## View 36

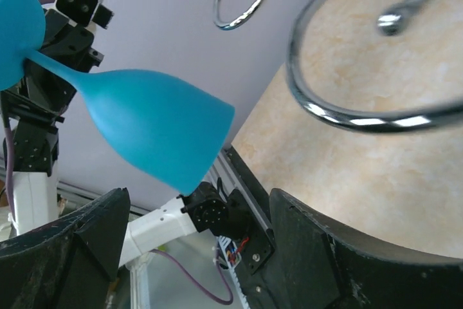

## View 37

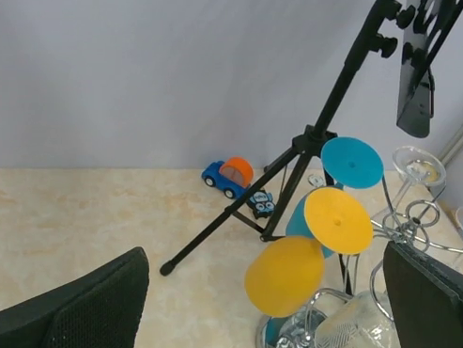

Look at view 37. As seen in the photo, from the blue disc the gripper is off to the left.
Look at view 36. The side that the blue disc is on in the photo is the left.
